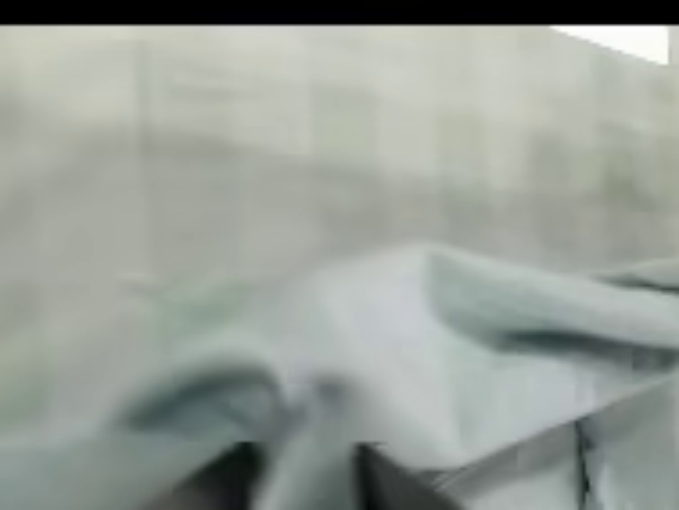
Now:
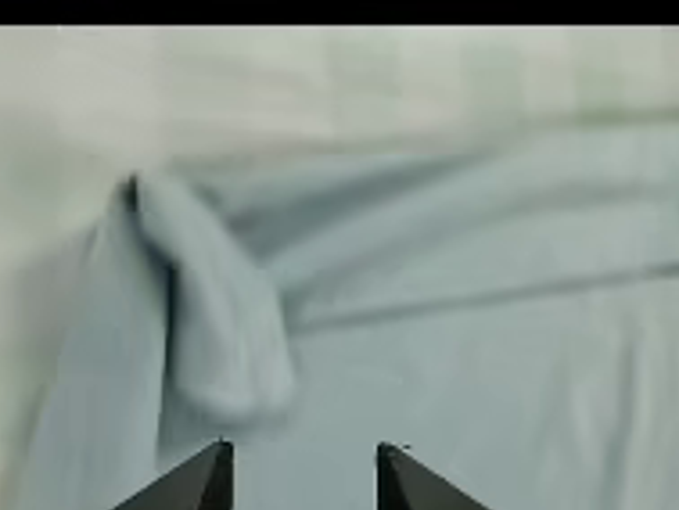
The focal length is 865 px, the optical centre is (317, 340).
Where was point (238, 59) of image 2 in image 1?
out of view
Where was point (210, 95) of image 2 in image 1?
out of view
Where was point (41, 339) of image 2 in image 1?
out of view
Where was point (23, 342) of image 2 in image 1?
out of view
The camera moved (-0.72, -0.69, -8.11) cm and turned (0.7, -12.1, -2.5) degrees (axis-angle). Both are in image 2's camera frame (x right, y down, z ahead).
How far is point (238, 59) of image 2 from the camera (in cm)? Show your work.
In image 1: out of view, so can't triangulate
Depth by eye ≈ 33.6 cm
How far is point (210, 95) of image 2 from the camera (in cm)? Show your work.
In image 1: out of view, so can't triangulate
Depth by eye ≈ 32.7 cm
